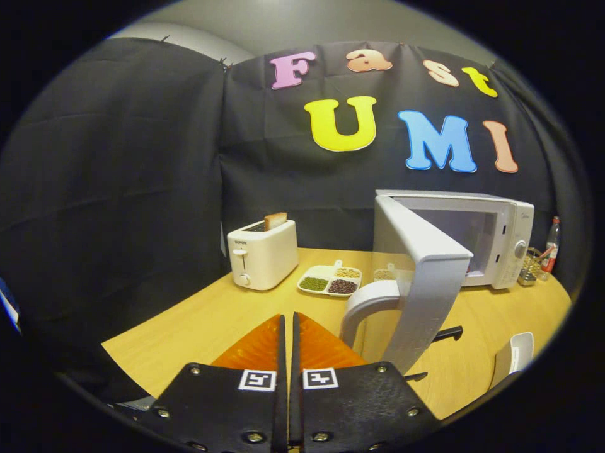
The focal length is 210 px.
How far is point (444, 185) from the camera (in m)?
0.633
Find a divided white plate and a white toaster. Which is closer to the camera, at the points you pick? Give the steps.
Divided white plate: at (331, 279), depth ≈ 49.7 cm
White toaster: at (261, 254), depth ≈ 44.6 cm
Depths: 44.6 < 49.7
Answer: white toaster
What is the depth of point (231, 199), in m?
0.908
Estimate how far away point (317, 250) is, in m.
0.760
